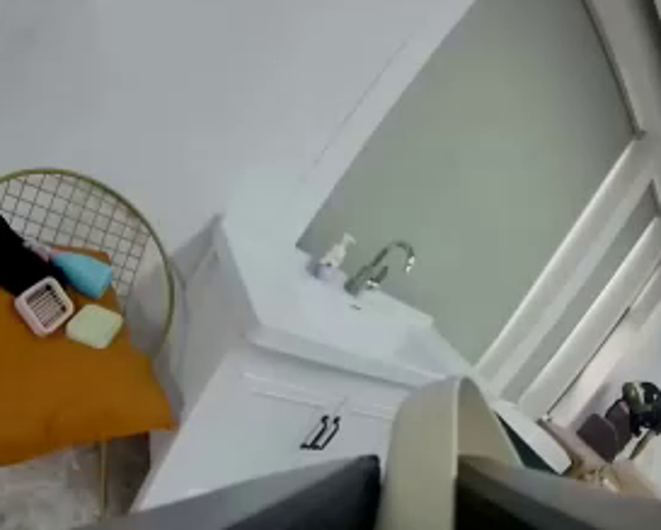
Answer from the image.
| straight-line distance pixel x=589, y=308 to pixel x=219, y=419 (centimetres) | 281.5 |
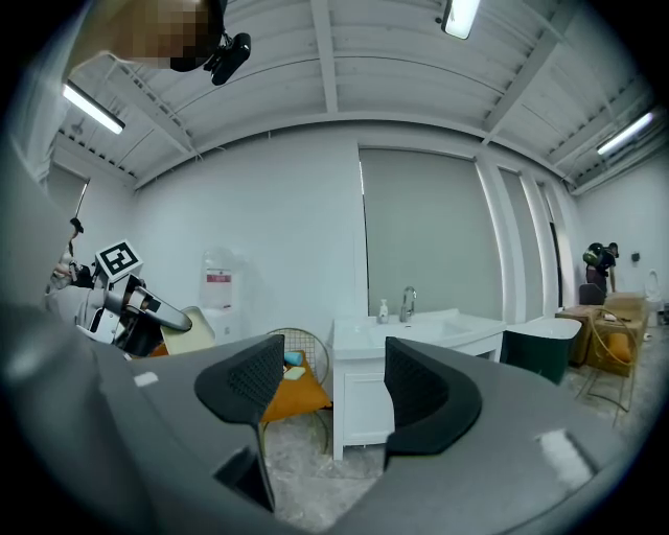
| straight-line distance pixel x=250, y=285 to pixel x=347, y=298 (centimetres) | 76.5 |
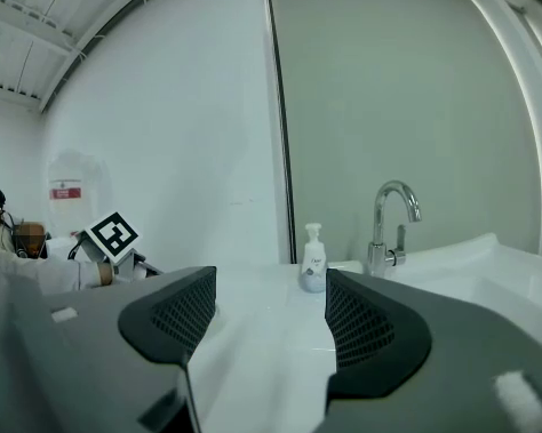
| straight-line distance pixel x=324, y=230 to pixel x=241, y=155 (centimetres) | 38.0 |
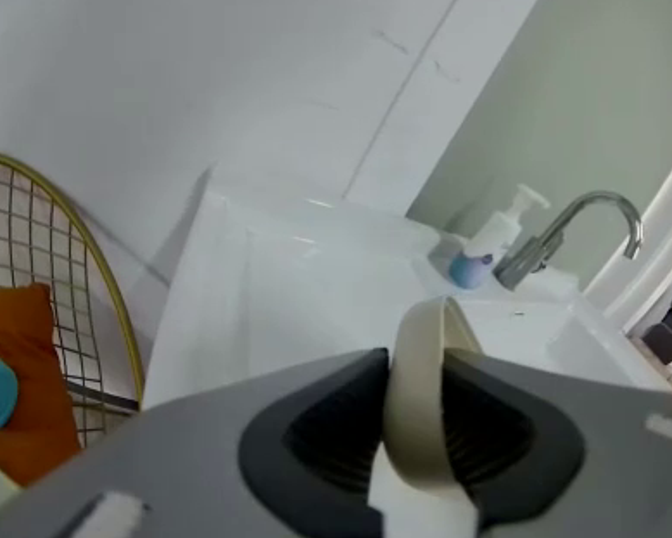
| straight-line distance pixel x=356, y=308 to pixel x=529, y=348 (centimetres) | 41.4 |
